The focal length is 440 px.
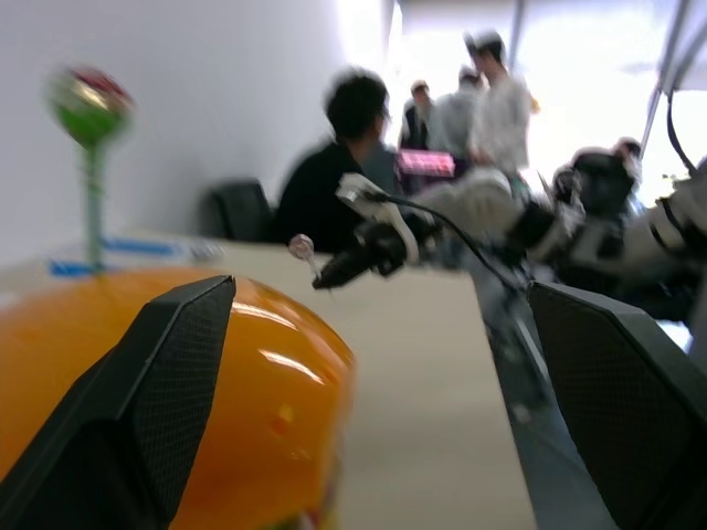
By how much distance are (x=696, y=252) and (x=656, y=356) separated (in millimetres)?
392

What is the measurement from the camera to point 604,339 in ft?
0.240

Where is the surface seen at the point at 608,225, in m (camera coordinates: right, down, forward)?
(0.246, -0.040, 0.417)

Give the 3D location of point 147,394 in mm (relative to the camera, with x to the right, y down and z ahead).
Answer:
(-29, 18, 61)

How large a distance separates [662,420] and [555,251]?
1.344 feet

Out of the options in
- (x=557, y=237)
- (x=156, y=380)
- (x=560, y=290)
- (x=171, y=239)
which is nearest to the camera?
(x=156, y=380)

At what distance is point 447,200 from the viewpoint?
46.2cm

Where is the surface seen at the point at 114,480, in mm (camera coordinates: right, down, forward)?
(-34, 30, 61)

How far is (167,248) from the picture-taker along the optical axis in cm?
78.4

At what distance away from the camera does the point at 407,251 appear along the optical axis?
1.462 feet

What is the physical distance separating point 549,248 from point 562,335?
1.265ft

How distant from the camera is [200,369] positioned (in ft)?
0.265

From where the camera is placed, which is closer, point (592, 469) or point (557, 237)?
point (592, 469)

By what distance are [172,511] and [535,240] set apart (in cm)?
43.8

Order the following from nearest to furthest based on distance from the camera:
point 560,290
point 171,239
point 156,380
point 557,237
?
point 156,380 < point 560,290 < point 557,237 < point 171,239

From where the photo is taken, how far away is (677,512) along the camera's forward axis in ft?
0.207

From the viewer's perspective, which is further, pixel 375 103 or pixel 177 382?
pixel 375 103

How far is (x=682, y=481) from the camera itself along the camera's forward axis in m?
0.061

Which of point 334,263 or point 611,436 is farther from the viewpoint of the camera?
point 334,263

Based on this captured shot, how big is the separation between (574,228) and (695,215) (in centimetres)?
9.7

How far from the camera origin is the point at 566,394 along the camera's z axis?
8.5 cm

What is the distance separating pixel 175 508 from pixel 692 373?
0.269ft

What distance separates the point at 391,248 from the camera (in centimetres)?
43.8
